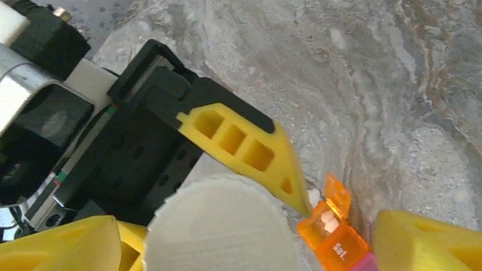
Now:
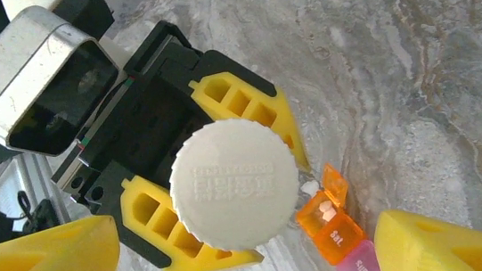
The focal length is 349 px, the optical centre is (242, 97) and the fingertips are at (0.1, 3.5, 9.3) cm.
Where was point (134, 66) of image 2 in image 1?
[117, 92]
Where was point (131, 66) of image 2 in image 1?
[114, 91]
